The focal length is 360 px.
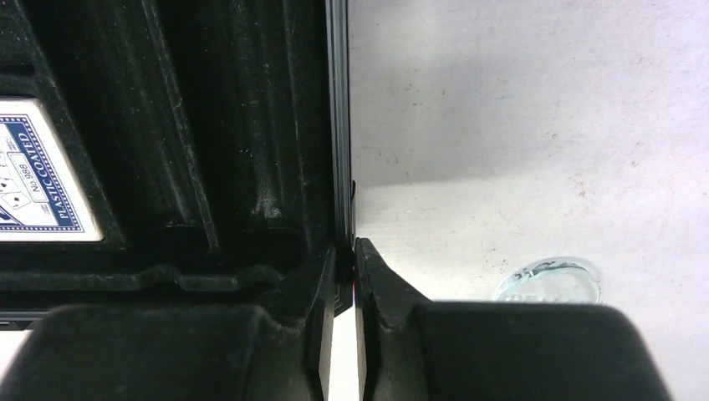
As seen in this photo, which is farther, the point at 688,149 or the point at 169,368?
the point at 688,149

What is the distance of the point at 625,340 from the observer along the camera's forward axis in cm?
3.2

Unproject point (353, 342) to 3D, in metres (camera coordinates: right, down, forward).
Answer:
(0.001, 0.096, 0.243)

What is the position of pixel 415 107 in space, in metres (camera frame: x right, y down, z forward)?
(0.028, -0.040, 0.156)

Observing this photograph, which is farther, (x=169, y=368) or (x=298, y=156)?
(x=298, y=156)

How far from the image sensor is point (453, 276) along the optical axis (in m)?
0.208

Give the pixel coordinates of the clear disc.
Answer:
[548, 280]

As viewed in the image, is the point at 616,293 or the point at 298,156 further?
the point at 616,293

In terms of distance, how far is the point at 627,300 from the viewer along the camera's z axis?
0.214 metres

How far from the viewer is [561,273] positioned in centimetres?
20.4

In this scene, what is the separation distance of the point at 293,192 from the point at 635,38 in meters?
0.149

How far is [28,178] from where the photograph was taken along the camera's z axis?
0.148m

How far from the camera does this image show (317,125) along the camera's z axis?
0.454ft

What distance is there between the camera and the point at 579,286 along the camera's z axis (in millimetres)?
207

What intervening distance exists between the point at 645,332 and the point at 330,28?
26.6 centimetres

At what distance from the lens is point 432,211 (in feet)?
0.605

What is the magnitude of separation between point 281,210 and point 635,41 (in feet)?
0.525

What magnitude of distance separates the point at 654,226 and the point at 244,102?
210 millimetres
